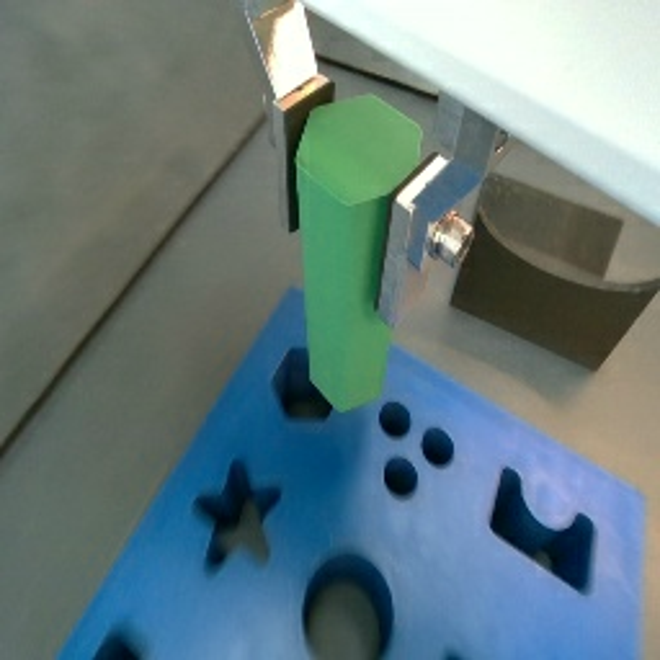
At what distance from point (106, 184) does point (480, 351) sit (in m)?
0.313

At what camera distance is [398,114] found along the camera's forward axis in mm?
135

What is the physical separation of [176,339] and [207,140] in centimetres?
17.0

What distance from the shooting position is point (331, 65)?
20.46 inches

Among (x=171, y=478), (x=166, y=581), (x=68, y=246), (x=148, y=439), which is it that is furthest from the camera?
(x=68, y=246)

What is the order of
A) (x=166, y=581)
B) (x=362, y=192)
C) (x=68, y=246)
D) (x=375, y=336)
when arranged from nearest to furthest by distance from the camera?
(x=362, y=192) < (x=375, y=336) < (x=166, y=581) < (x=68, y=246)

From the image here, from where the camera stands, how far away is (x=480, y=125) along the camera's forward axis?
0.097 m

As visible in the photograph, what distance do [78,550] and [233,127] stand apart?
325 millimetres

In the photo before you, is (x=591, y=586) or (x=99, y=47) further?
(x=99, y=47)

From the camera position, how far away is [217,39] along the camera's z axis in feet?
1.329

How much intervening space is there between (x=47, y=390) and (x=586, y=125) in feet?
1.110

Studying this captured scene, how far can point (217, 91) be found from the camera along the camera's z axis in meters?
0.408

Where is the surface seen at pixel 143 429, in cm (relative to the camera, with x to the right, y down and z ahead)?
(-12.5, 5.0, 28.0)

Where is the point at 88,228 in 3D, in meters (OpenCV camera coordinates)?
(-0.180, -0.061, 0.309)

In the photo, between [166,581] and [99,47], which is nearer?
[166,581]

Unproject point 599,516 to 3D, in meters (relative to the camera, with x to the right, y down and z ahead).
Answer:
(0.145, 0.072, 0.209)

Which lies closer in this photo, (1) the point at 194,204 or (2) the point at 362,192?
(2) the point at 362,192

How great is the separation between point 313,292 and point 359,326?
0.021 metres

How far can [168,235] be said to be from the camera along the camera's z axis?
1.215ft

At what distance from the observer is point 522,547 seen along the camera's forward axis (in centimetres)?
23.0

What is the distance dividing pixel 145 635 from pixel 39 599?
0.319 ft

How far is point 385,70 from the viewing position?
1.650ft

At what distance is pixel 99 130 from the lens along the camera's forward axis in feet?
1.022
